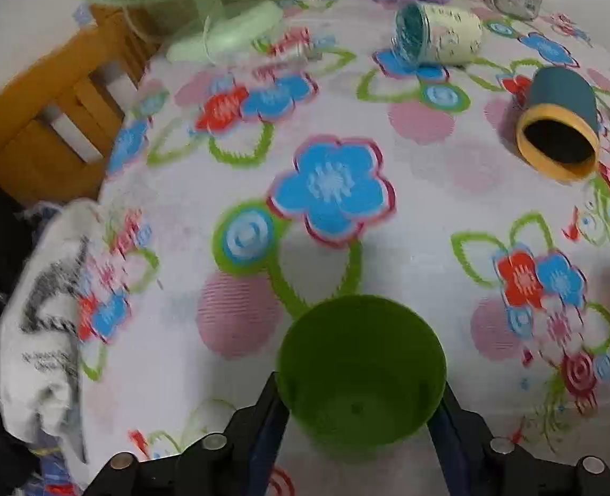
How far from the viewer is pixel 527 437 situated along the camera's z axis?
12.5 cm

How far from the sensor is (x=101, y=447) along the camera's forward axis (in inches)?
6.69

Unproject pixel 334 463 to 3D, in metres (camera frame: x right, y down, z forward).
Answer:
(0.012, 0.112, 0.144)

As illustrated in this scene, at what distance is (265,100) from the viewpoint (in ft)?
0.922

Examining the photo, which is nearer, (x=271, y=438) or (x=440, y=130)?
(x=271, y=438)

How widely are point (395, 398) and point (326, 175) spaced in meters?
0.157

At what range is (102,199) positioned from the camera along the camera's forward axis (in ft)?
0.900

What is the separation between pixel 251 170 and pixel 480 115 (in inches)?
7.56

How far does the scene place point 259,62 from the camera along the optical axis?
1.046ft

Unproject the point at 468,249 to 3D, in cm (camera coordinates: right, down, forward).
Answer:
(9.9, -0.1, 18.2)

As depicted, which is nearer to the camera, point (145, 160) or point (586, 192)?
point (586, 192)

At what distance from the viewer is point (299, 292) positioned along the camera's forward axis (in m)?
0.191

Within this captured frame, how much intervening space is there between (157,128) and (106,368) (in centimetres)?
23.3

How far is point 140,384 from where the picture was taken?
0.608 feet

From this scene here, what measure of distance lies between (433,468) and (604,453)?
11.8 cm

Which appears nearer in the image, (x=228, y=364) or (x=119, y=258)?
(x=228, y=364)

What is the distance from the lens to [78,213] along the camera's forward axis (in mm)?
469
